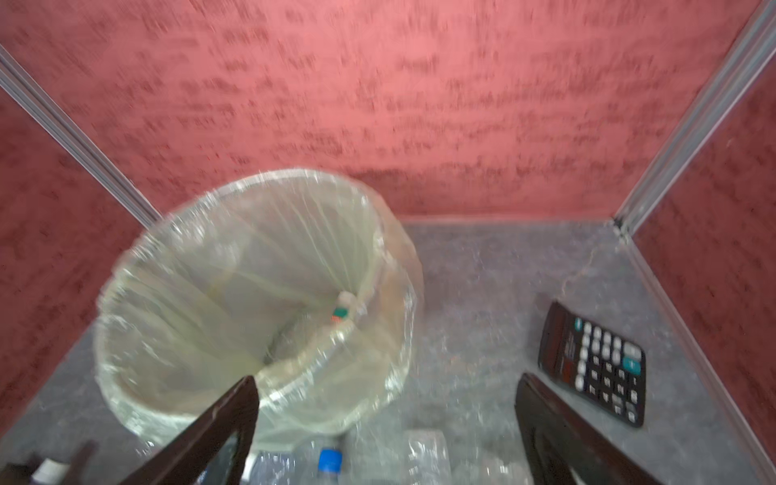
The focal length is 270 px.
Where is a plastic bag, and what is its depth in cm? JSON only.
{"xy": [222, 290], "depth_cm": 37.5}
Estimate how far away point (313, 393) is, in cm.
19.6
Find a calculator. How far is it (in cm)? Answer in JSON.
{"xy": [588, 357], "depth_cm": 41.1}
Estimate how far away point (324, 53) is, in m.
0.432
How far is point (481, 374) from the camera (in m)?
0.435
